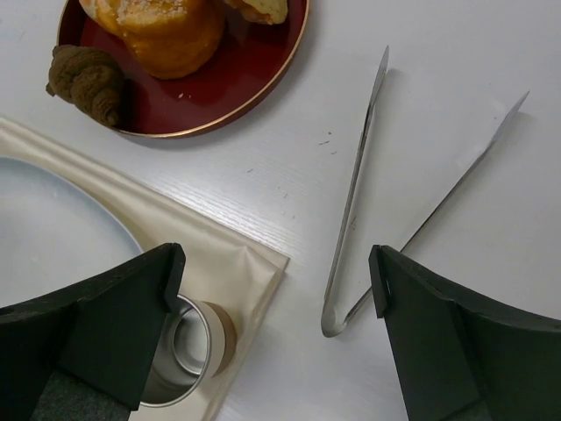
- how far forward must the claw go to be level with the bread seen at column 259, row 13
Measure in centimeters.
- 28.4 centimetres
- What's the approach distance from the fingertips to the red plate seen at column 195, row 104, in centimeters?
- 24.7 centimetres
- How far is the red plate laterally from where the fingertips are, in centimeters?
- left 9.7 centimetres
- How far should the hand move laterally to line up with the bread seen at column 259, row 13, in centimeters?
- left 2.4 centimetres
